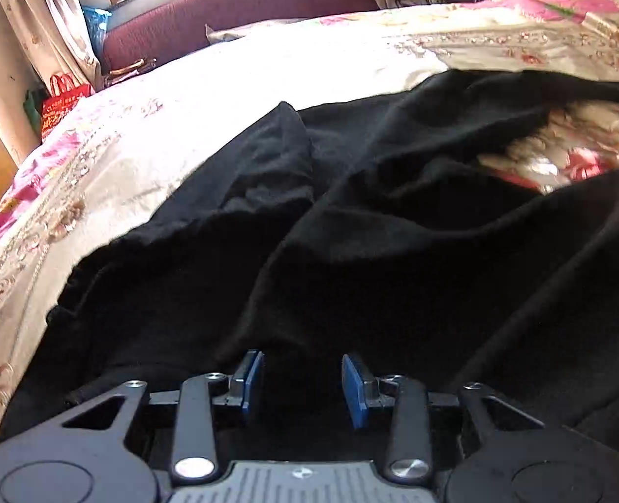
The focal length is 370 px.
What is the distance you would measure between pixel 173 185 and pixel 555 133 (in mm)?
396

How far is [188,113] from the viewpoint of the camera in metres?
0.498

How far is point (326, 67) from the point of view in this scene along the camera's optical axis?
56.6cm

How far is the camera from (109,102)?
2.761 feet

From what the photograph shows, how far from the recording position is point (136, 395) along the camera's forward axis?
3.17 inches

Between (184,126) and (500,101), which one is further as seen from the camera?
(184,126)

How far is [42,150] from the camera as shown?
704mm

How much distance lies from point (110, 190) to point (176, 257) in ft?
0.722

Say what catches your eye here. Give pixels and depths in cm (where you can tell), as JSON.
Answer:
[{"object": "black pants", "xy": [347, 237]}, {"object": "flowered bedspread", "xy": [210, 94], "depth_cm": 55.8}]

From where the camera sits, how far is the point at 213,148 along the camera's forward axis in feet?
1.228

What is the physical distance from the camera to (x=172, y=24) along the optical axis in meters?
1.630

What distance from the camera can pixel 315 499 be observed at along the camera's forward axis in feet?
0.168

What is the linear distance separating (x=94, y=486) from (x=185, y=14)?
2.161 metres

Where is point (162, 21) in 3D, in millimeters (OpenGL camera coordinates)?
(-794, 1279, -1615)

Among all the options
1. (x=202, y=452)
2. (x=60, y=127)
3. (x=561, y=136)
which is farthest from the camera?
(x=60, y=127)

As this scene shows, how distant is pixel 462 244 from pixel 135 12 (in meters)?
2.284

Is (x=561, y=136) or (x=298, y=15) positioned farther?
(x=298, y=15)

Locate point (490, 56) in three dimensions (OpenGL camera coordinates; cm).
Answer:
(31.0, 33.8, -51.0)
